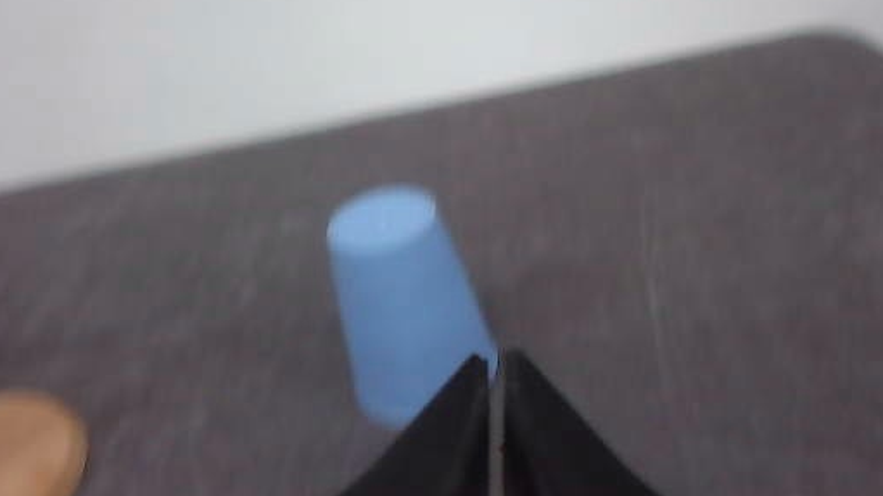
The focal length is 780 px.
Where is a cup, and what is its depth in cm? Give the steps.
Position in the image: (412, 317)
Edge pixels: (342, 325), (466, 276)
Size in pixels = sqrt((466 - 342)^2 + (325 - 276)^2) = 133 px
Real size: about 6.8 cm
Depth = focal length * real size / size in pixels = 780 * 6.8 / 133 = 39.9 cm
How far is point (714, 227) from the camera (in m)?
0.52
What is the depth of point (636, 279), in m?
0.49
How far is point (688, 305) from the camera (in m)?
0.46
